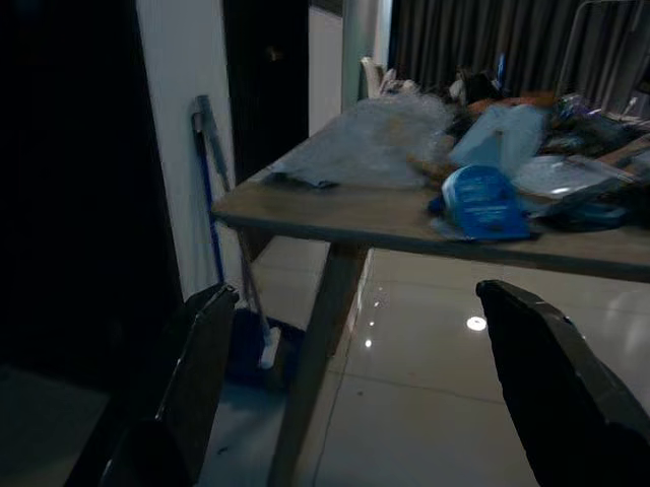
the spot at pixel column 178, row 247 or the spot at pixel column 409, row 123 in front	the spot at pixel column 409, row 123
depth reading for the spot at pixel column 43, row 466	875 mm
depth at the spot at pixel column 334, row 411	1074 mm
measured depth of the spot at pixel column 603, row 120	678 mm
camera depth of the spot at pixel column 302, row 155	524 mm
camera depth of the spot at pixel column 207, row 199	1027 mm
